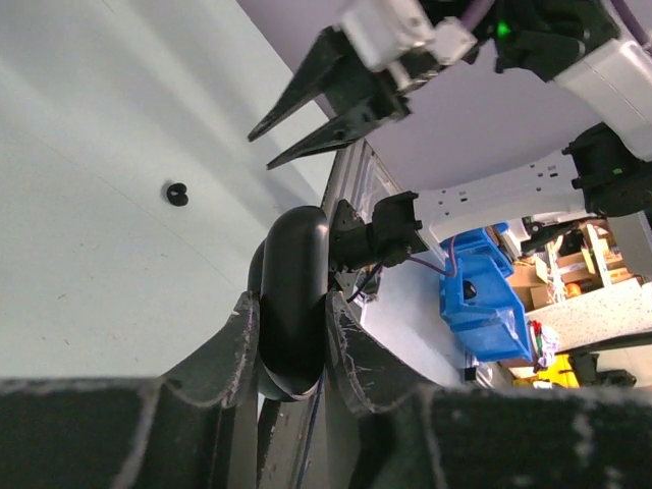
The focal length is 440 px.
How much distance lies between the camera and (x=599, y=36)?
1.103 ft

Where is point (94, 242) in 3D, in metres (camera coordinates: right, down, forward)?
(-0.210, -0.001, 0.384)

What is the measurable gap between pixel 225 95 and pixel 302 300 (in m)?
0.526

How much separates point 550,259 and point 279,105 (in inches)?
178.48

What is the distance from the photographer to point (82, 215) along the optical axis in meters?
0.383

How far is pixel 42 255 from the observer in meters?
0.345

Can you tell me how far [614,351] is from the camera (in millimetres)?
3656

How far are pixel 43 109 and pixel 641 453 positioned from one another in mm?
467

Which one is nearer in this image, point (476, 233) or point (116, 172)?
point (116, 172)

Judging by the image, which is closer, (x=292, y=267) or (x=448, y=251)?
(x=292, y=267)

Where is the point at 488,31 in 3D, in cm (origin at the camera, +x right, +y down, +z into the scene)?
(12.5, -16.5, 34.3)

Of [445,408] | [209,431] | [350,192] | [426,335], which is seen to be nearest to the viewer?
[445,408]

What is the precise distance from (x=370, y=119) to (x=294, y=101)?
6.6cm

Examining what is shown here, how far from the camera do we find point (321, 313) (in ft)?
0.463

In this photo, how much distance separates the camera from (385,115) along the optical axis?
311 mm

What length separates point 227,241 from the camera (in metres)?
0.520

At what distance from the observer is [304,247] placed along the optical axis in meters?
0.144

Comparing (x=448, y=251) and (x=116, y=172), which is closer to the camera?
(x=116, y=172)

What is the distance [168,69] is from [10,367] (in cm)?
37.5

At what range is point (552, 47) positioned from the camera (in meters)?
0.331

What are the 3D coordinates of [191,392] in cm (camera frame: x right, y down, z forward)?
(-2.2, 2.4, 7.0)

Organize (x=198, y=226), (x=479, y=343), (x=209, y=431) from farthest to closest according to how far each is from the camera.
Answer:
(x=479, y=343)
(x=198, y=226)
(x=209, y=431)

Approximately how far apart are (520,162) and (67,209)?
2.674ft
